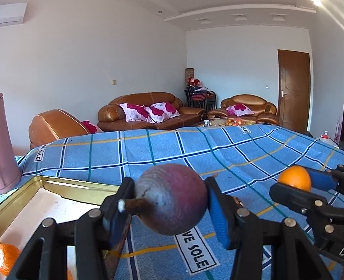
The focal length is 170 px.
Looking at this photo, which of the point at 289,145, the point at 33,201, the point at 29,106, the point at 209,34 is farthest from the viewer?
the point at 209,34

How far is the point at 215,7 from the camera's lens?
2745mm

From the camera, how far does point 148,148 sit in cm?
41.2

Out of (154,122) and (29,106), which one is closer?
(29,106)

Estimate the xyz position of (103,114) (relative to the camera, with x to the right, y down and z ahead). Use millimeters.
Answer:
(-1096, -399, 2477)

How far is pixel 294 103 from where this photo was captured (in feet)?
10.683

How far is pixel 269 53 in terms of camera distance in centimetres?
321.9

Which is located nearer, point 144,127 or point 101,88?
point 144,127

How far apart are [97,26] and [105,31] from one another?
0.204 metres

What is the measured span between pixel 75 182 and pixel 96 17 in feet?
10.039

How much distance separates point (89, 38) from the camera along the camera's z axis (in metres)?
2.100

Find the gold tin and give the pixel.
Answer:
(76, 186)

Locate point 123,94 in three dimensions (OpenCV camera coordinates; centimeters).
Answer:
(-92.1, -85.4, 293.1)

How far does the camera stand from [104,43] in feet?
7.748

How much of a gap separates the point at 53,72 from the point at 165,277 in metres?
2.624

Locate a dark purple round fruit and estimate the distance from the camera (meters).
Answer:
(174, 197), 0.088 meters

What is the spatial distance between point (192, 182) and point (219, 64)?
180.15 inches

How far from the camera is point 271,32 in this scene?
2.989 m

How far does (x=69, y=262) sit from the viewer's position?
128 mm
